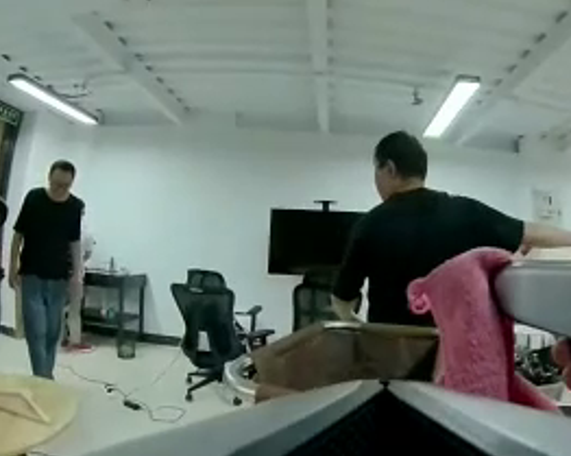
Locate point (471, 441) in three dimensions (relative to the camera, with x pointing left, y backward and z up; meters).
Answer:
(-0.040, -0.061, -0.051)

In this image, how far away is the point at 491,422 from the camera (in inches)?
2.62

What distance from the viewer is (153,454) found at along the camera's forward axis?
0.07 m

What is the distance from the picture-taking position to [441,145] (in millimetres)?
3744

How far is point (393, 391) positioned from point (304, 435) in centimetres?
3.5

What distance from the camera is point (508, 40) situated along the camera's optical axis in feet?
6.92

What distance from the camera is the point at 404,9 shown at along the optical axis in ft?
7.04

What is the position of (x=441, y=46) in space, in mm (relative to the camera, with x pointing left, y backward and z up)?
(-1299, -2433, 1614)

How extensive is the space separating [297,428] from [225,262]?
3865 mm

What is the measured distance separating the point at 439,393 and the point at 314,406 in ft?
0.12

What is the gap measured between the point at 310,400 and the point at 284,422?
15mm

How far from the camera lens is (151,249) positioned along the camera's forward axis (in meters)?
3.95

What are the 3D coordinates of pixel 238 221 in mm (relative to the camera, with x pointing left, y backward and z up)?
(543, -3893, 75)

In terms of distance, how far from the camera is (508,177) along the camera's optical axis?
3.54 metres

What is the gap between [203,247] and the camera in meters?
3.90

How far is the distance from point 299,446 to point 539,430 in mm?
58

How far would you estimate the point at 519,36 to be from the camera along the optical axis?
2022mm
